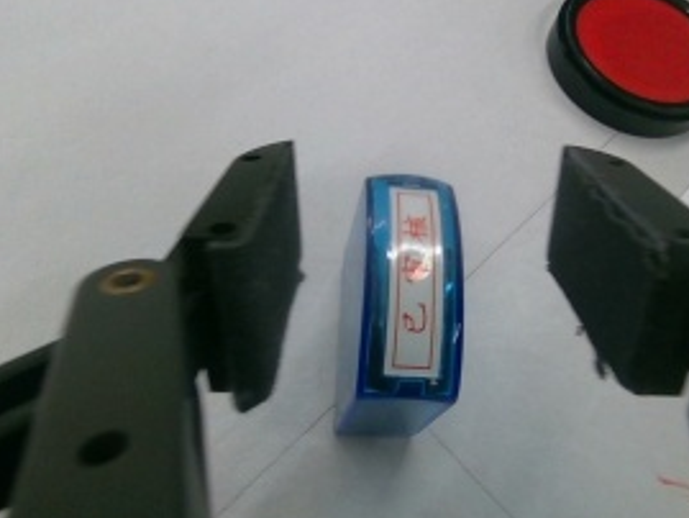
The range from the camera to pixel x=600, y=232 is 9.0 cm.
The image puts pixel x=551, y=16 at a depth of 21.5 cm.
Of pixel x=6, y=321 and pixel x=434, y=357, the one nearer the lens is pixel x=434, y=357.
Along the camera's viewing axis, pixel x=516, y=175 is 18.3 cm out.
